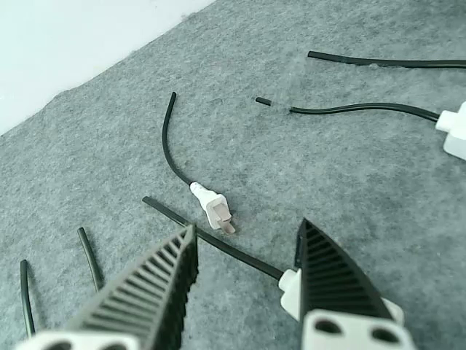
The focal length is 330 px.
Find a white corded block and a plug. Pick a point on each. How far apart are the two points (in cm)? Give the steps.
White corded block: pixel (452, 122), depth ≈ 18.2 cm
Plug: pixel (214, 204), depth ≈ 21.2 cm
Gap across the image ≈ 14.2 cm
Depth gap = 21.2 - 18.2 = 3.0 cm
Straight-line distance = √(gap across the image² + depth gap²) = √(14.2² + 3.0²) = 14.5 cm
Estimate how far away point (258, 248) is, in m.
0.203
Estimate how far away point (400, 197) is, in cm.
18.8
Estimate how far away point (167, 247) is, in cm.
10.9
